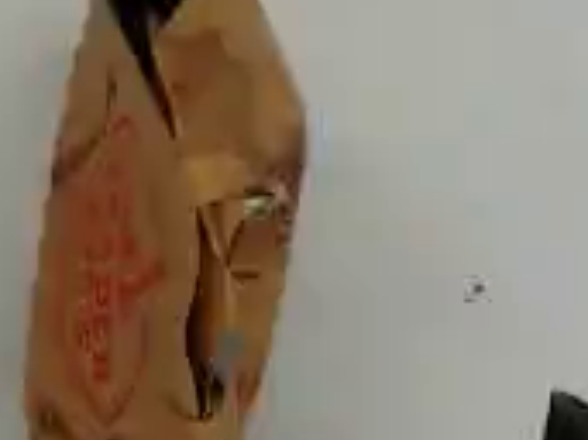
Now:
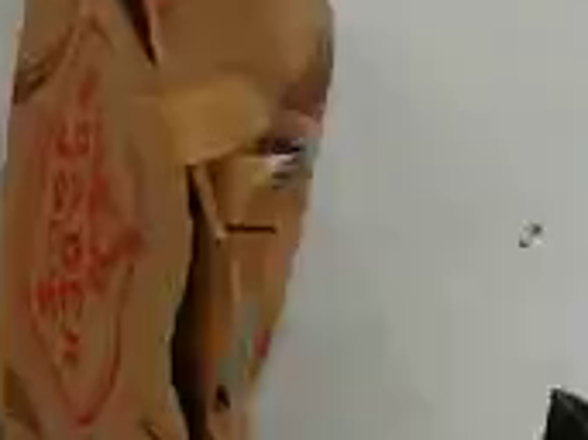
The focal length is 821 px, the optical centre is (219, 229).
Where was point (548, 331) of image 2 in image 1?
[494, 375]
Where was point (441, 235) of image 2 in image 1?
[401, 294]
